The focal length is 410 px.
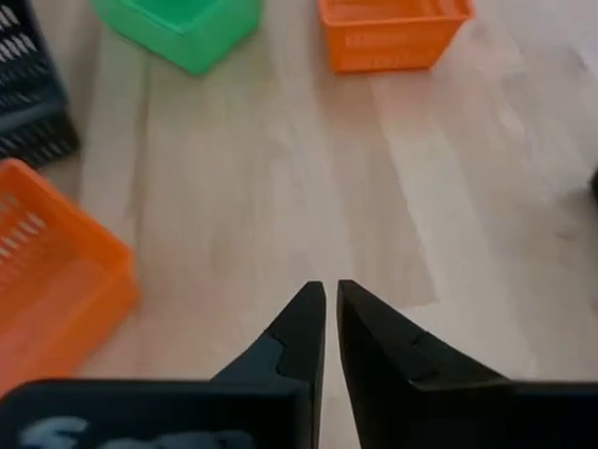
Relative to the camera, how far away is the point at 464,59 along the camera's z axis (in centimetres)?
35.2

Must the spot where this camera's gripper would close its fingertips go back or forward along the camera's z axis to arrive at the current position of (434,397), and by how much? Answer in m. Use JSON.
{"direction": "back", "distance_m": 0.058}

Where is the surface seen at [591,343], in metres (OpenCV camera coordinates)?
(0.171, 0.070, 0.238)

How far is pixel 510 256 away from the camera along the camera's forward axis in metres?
0.265

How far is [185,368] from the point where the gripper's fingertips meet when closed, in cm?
15.6

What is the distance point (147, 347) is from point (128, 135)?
0.549 feet

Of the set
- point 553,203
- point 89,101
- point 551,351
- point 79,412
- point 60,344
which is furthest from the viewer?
point 89,101

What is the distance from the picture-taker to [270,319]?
0.245 meters

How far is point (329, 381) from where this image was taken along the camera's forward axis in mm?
229

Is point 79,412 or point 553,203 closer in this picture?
point 79,412

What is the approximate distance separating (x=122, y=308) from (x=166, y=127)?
14.9cm

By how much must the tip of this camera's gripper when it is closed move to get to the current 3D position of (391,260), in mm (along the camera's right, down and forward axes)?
(52, 4, 154)

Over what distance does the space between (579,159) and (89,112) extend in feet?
1.251

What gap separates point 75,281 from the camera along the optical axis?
25.6 centimetres

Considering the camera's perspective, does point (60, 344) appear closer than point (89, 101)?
Yes

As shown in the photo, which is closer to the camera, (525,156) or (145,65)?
(525,156)

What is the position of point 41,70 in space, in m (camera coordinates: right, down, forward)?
(-0.227, -0.136, 0.349)

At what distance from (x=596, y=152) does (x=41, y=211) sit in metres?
0.395

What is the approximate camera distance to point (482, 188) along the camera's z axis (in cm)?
29.0

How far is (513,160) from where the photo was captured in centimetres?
30.1

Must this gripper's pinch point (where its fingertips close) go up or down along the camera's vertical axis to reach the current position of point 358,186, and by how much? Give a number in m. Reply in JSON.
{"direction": "up", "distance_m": 0.046}

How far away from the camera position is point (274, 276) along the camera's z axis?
0.258 meters

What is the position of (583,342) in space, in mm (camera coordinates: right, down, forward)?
(167, 69, 239)

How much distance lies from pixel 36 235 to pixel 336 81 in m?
0.254

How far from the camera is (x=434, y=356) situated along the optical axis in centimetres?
6.5

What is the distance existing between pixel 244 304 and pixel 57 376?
4.33 inches

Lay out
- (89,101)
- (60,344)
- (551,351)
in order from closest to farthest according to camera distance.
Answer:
(60,344) < (551,351) < (89,101)
